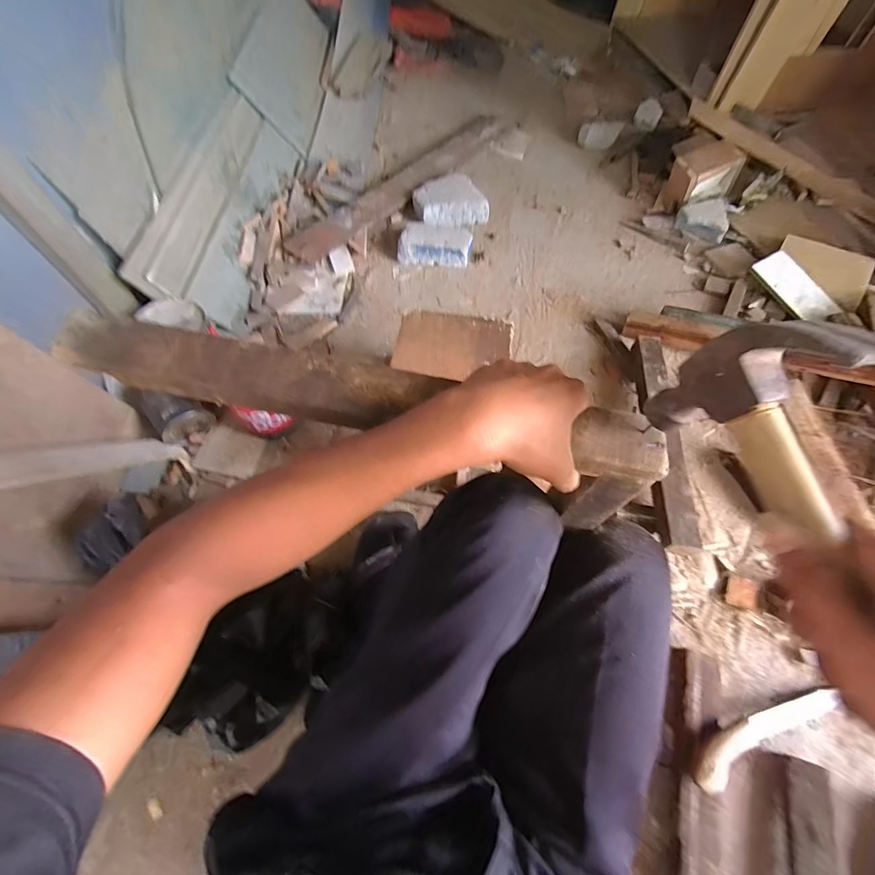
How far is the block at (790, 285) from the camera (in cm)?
107.2
